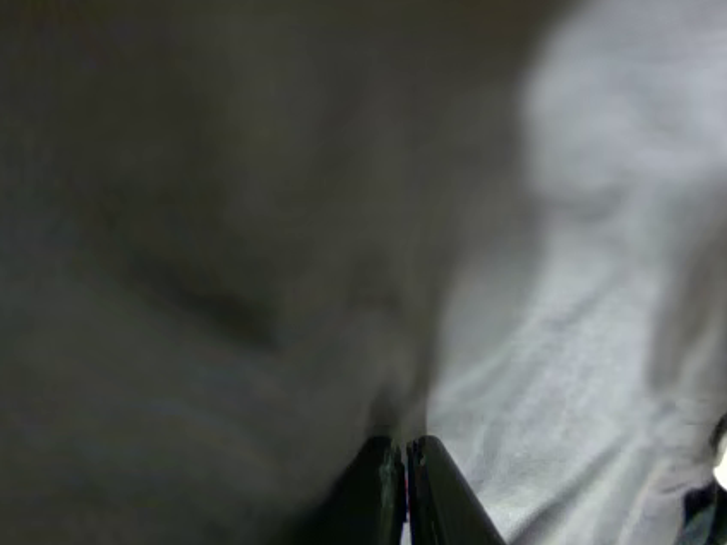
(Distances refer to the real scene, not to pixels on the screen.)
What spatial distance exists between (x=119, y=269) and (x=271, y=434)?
4.5 centimetres

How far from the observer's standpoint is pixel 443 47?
10.6cm

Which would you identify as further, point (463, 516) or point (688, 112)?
point (688, 112)

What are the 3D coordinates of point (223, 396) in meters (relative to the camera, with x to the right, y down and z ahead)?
(-0.024, 0.021, 0.098)

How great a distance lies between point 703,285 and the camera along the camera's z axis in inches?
9.65

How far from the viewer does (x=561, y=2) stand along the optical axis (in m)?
0.121

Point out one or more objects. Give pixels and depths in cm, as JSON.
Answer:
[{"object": "grey cloth", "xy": [588, 302], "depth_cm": 17.9}]

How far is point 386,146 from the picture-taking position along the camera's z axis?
0.105 meters

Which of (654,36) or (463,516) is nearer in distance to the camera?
(463,516)

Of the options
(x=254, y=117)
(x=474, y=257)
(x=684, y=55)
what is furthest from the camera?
(x=684, y=55)

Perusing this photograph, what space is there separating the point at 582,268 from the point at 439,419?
6.8cm

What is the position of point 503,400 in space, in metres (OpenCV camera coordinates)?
(0.041, 0.038, 0.161)

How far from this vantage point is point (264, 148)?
0.087 metres

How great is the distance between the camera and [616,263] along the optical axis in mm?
183

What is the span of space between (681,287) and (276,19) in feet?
0.689

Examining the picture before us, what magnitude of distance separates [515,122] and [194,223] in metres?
0.080

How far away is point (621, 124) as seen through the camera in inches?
6.10

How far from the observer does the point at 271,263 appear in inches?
3.75
